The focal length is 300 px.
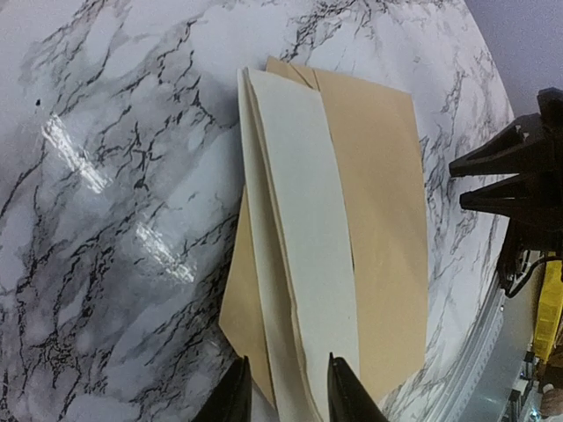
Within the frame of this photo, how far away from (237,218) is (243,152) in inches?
1.11

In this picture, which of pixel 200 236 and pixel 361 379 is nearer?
pixel 200 236

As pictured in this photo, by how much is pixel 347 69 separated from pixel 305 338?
0.153 meters

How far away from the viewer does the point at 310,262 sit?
140 mm

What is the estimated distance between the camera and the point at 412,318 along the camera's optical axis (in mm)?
198

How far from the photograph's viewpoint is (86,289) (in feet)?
0.303

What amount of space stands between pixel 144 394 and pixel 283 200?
0.349 feet

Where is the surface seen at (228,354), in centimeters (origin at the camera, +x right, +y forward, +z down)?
(-2.7, 12.4, 6.3)

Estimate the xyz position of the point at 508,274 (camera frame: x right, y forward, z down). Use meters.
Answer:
(0.299, 0.322, 0.078)

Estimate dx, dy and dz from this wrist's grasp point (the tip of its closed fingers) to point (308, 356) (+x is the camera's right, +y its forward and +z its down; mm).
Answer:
(10, 46, 17)

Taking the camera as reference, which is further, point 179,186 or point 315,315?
point 315,315

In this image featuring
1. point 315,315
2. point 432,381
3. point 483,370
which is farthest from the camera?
point 483,370

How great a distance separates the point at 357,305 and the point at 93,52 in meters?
0.182

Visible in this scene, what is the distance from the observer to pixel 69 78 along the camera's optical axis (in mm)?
86

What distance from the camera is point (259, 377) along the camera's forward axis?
0.425 feet

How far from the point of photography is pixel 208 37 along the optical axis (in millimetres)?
116

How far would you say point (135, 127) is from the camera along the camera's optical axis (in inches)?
4.02

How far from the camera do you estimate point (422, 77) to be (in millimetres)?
209

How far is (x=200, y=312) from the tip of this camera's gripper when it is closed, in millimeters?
46

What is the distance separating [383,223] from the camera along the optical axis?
6.90 inches

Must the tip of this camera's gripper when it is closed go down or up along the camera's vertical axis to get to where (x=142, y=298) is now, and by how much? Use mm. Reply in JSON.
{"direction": "up", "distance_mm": 21}

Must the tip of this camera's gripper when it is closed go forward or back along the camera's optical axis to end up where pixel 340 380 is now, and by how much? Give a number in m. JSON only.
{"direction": "back", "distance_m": 0.018}

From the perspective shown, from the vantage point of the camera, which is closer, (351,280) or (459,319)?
(351,280)

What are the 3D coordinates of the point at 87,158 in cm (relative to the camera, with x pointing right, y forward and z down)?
(-7.5, 9.3, -2.2)

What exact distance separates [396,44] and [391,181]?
0.364ft

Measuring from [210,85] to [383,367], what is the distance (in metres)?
0.200

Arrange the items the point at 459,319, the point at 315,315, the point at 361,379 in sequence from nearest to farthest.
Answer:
the point at 315,315
the point at 361,379
the point at 459,319
